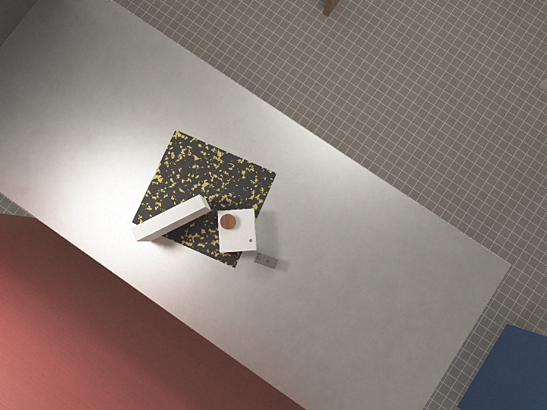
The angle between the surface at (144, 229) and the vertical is 90 degrees.
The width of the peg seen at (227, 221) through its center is 0.043 meters.
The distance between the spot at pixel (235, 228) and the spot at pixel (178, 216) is 0.156 meters.
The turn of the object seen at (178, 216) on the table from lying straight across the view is 27 degrees.
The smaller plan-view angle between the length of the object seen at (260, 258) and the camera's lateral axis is 19 degrees.
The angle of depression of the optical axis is 84 degrees.
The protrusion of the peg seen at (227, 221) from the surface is 0.012 meters.
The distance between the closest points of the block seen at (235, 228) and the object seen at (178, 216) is 0.025 meters.
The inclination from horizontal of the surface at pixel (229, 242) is 0 degrees.
